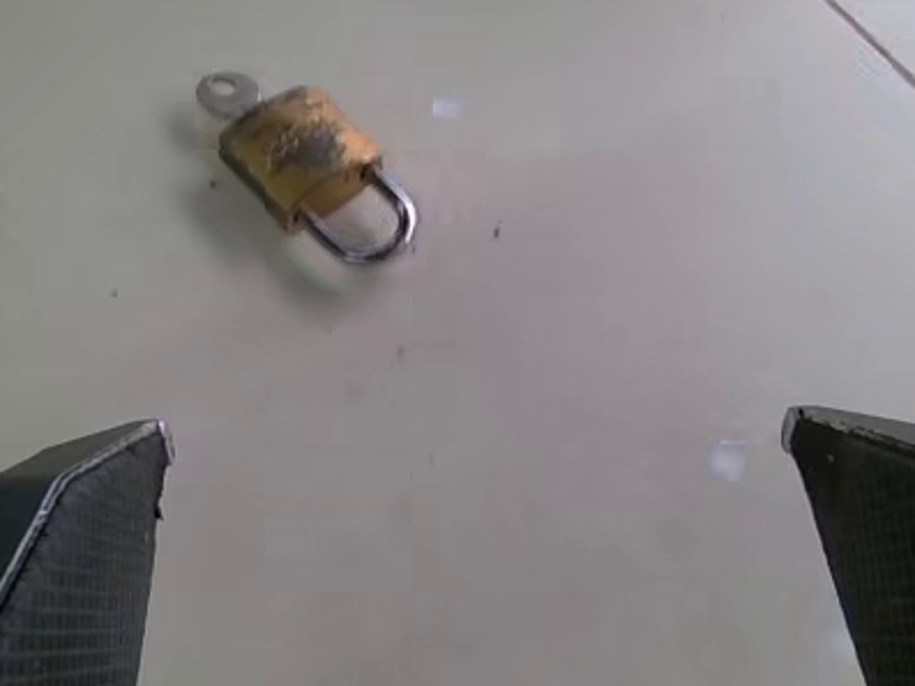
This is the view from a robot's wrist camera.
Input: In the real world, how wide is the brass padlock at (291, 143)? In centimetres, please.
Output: 2.4
